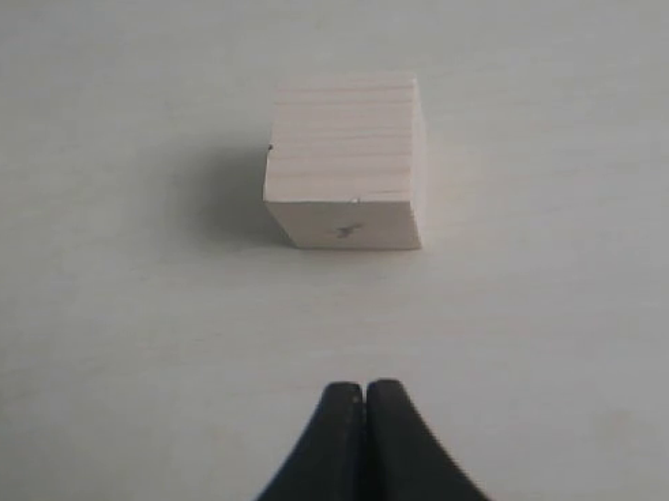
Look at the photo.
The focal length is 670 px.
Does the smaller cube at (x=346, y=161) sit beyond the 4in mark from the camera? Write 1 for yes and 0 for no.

1

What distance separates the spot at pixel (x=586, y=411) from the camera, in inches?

~9.2in

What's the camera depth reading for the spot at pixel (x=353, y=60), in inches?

~11.6in

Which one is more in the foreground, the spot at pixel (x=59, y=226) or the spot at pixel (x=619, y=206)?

the spot at pixel (x=619, y=206)

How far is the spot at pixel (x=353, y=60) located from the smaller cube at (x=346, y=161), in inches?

~3.5in

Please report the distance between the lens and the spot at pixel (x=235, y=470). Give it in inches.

~9.9in

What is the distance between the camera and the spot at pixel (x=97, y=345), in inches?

~10.9in

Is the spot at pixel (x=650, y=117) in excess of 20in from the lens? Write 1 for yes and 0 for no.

0

